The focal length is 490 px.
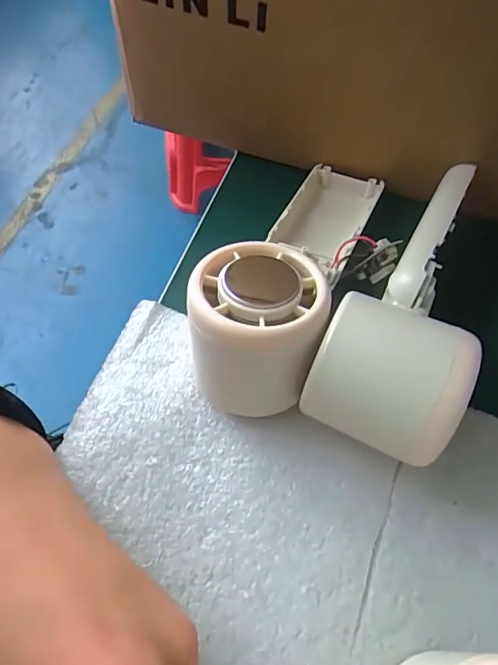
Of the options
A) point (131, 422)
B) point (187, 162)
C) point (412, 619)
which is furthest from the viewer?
point (187, 162)

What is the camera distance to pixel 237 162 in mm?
307

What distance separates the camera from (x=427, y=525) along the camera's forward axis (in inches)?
7.82

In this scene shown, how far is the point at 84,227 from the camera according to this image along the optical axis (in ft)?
3.946

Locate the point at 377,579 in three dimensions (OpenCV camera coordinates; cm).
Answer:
(4.9, 9.5, 18.6)

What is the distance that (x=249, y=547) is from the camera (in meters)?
0.192

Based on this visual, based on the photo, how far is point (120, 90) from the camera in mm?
1303

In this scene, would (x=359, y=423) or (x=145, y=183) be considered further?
(x=145, y=183)

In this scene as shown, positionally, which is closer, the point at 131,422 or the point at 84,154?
the point at 131,422

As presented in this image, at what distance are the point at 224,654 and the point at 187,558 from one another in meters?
0.035

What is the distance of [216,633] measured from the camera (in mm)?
178

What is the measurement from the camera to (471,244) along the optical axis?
0.949 feet

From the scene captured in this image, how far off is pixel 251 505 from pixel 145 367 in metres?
0.080

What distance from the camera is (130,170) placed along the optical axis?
4.352 ft

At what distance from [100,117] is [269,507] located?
1.390 metres

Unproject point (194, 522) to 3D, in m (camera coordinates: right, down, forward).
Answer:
(-0.022, 0.077, 0.196)

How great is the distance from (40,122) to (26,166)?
177mm

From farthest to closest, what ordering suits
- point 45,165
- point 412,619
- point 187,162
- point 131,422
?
point 45,165, point 187,162, point 131,422, point 412,619

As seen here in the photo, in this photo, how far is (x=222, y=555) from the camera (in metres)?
0.190

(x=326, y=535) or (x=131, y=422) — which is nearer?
(x=326, y=535)

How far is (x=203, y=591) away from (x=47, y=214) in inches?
46.47

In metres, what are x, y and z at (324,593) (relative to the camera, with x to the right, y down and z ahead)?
(0.028, 0.098, 0.184)
